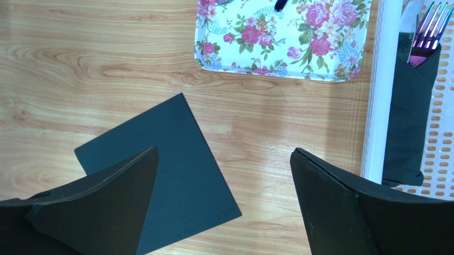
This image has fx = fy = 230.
Input: If you push the purple fork at x=426, y=37 sideways from its right side, as seen from the camera, does it move away from the gripper or toward the gripper? Format: JSON
Output: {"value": "toward the gripper"}
Input: Would lifting the rolled black napkin at x=410, y=122 straight up in the picture leave it on the left side of the image? Format: JSON
Output: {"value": "no"}
